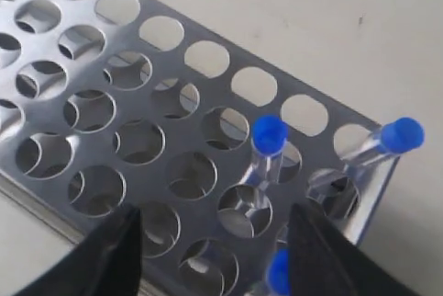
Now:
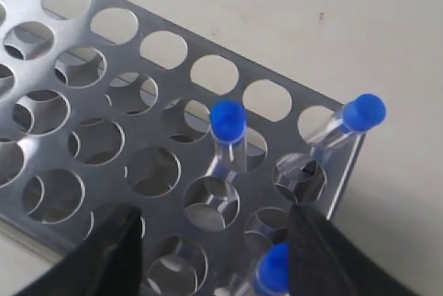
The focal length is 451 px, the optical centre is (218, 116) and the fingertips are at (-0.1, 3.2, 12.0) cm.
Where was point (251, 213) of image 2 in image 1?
[282, 224]
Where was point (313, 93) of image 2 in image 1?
[351, 112]
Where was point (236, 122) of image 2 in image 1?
[276, 137]
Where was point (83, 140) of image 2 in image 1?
[123, 138]
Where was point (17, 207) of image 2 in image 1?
[63, 198]
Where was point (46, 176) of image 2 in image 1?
[89, 170]
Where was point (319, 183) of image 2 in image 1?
[348, 199]
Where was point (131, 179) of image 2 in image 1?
[168, 180]
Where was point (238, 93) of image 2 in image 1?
[277, 106]
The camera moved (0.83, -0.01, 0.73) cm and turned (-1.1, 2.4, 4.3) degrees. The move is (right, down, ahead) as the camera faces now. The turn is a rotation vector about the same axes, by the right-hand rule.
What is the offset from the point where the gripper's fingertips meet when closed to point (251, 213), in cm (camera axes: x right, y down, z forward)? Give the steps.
Match in image 1: (282, 224)
Lens distortion: small
With the camera's turn undone = (282, 224) rotated by (1.1, -2.4, -4.3) degrees = (270, 210)
Parallax in x = 270 - 251 = 19 px
Pixels from centre = 270 - 218 = 52 px
Depth = (focal length * move right - pixels from centre * move ahead) / parallax = (451 * 0.83 - 52 * 0.73) / 19 = (374.33 - 37.96) / 19 = 336.37 / 19 = 17.7 cm
Right of the camera = (x - centre x) * depth / focal length = (251 - 218) * 17.7 / 451 = 1.3 cm
Down from the camera = (y - centre y) * depth / focal length = (213 - 116) * 17.7 / 451 = 3.8 cm
From the fingertips = (right, down, depth) - fingertips = (1.3, 3.8, 17.7) - (-0.1, 3.2, 12.0) = (1.4, 0.6, 5.7) cm
Between the fingers? no
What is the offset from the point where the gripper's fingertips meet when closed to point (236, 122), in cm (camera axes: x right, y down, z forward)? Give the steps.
Match in image 1: (276, 137)
Lens distortion: small
With the camera's turn undone = (276, 137) rotated by (1.1, -2.4, -4.3) degrees = (258, 125)
Parallax in x = 258 - 236 = 22 px
Pixels from centre = 258 - 218 = 40 px
Depth = (focal length * move right - pixels from centre * move ahead) / parallax = (451 * 0.83 - 40 * 0.73) / 22 = (374.33 - 29.2) / 22 = 345.13 / 22 = 15.7 cm
Right of the camera = (x - centre x) * depth / focal length = (236 - 218) * 15.7 / 451 = 0.6 cm
Down from the camera = (y - centre y) * depth / focal length = (122 - 116) * 15.7 / 451 = 0.2 cm
From the fingertips = (right, down, depth) - fingertips = (0.6, 0.2, 15.7) - (-0.1, 3.2, 12.0) = (0.7, -3.0, 3.7) cm
Between the fingers? no
